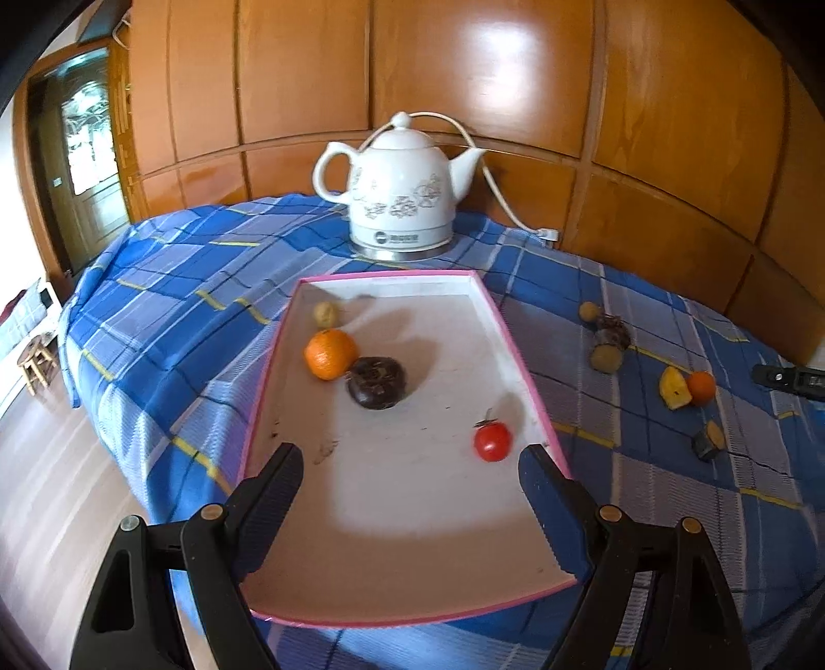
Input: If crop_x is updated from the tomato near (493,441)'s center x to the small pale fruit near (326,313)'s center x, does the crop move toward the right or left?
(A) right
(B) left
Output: B
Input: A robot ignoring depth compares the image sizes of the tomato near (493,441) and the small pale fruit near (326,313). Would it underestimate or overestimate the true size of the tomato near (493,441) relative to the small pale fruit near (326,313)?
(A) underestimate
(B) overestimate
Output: B
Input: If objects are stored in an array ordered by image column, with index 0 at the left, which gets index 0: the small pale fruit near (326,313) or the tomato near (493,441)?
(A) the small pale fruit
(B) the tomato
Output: A
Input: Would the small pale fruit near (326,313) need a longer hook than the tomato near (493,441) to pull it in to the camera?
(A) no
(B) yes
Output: B
